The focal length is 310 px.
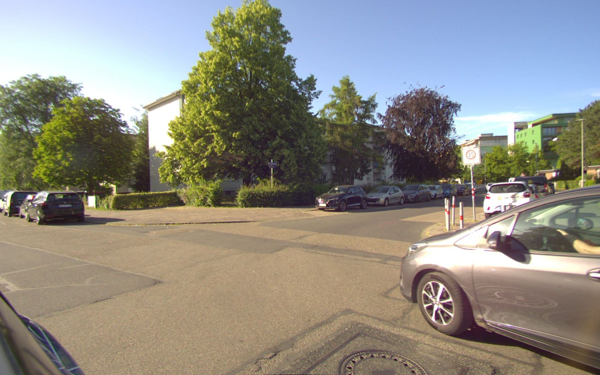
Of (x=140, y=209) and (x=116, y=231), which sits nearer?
(x=116, y=231)

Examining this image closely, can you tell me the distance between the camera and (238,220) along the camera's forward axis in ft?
45.5

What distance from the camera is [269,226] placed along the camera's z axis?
12099 mm

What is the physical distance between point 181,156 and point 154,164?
18786 mm

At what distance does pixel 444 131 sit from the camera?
57.4 metres

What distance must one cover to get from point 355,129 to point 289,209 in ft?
66.3

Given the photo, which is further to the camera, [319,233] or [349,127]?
[349,127]

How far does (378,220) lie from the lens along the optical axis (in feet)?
44.2

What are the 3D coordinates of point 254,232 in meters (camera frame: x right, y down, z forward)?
(-1.34, 1.47, 10.13)

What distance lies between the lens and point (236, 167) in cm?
2273

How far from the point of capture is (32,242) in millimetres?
9114

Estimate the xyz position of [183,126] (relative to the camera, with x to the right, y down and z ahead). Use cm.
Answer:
(-847, -443, 2364)

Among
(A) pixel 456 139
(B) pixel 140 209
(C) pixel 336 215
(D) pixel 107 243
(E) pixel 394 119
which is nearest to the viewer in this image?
(D) pixel 107 243

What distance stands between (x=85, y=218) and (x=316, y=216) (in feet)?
41.5

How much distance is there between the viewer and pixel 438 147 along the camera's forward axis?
5517 cm

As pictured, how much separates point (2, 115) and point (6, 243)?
57411mm

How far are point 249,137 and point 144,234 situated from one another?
46.2 ft

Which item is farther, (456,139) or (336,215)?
(456,139)

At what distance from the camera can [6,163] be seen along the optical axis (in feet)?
163

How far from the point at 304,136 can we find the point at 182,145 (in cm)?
949

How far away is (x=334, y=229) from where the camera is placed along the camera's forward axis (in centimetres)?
1068

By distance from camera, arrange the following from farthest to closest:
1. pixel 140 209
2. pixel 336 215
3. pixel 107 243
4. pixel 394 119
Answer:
1. pixel 394 119
2. pixel 140 209
3. pixel 336 215
4. pixel 107 243

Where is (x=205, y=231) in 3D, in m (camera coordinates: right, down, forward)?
(-3.12, 1.52, 10.84)
